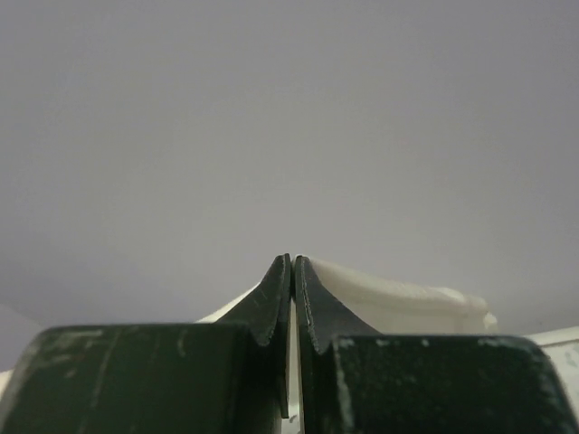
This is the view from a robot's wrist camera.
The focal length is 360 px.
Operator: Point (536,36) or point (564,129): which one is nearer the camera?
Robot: point (536,36)
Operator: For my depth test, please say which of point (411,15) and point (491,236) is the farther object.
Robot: point (491,236)
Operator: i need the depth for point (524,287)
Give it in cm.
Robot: 51.6
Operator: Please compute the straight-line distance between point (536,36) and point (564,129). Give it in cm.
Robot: 10.5
